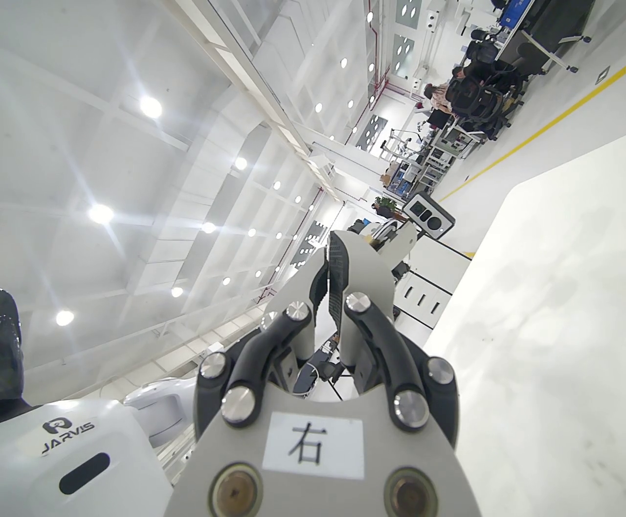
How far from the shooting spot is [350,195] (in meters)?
5.999

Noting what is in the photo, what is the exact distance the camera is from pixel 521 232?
419 mm

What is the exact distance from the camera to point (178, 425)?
1.541ft

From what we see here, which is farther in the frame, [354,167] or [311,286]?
[354,167]

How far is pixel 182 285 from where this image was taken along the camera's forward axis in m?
4.235

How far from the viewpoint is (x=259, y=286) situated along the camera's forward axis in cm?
627.6

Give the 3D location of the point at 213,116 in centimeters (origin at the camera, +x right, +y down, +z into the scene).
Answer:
(-127.8, -165.4, 301.7)

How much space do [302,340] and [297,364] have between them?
1.2 centimetres

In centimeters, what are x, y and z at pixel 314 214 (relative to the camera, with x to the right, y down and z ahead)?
(8.6, -77.9, 621.0)

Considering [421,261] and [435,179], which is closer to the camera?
[421,261]

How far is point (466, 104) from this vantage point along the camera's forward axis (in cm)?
307.1

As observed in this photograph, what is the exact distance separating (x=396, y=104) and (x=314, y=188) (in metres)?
2.793

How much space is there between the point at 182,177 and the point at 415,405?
3.642 meters

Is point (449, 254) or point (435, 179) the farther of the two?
point (435, 179)

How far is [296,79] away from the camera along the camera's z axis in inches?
137.68

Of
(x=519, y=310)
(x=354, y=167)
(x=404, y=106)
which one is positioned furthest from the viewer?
(x=404, y=106)

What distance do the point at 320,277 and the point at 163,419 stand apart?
23.18 inches

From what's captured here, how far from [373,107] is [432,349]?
6.414 meters

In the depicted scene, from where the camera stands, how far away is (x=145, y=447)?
35.7cm

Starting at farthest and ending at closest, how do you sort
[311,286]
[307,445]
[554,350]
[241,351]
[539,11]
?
[539,11] > [554,350] > [311,286] > [241,351] > [307,445]

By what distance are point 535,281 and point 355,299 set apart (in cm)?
39.7

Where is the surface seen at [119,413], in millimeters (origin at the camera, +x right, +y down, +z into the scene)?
(-332, 294, 373)

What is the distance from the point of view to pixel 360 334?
82 millimetres
